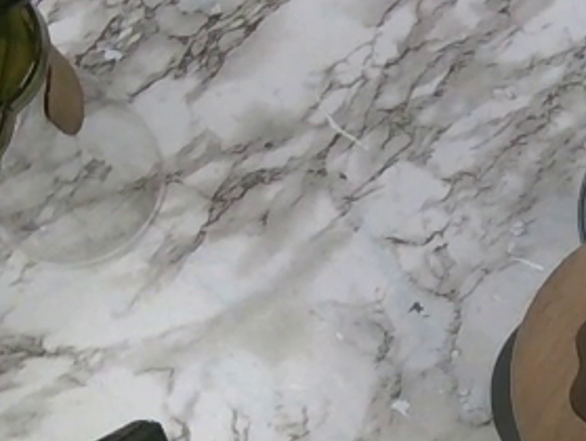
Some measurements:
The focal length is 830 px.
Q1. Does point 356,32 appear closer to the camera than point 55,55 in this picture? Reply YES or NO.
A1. NO.

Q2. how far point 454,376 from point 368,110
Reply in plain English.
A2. The Euclidean distance from point 454,376 to point 368,110 measures 13.7 cm.

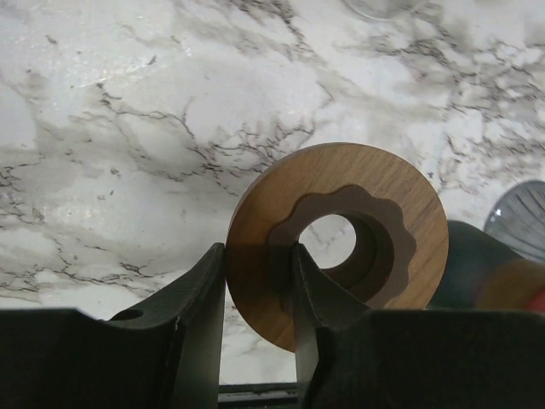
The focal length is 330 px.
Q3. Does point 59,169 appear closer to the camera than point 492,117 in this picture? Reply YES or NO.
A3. YES.

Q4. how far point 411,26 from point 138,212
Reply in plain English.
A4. The Euclidean distance from point 411,26 to point 138,212 measures 24.9 cm.

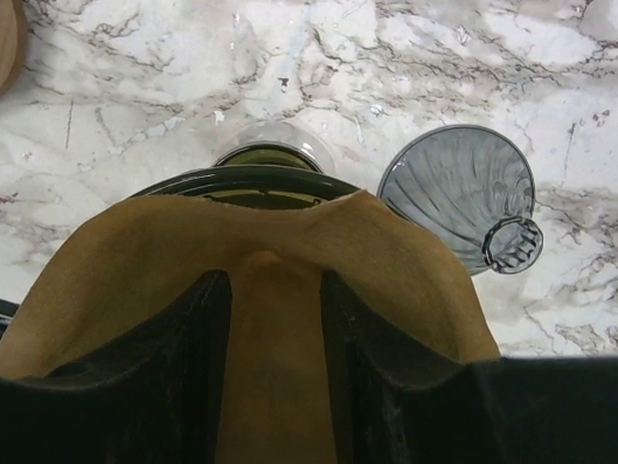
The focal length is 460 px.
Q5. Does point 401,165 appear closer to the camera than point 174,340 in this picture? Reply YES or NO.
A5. NO.

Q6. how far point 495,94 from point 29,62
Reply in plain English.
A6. The Euclidean distance from point 495,94 to point 29,62 measures 29.6 cm.

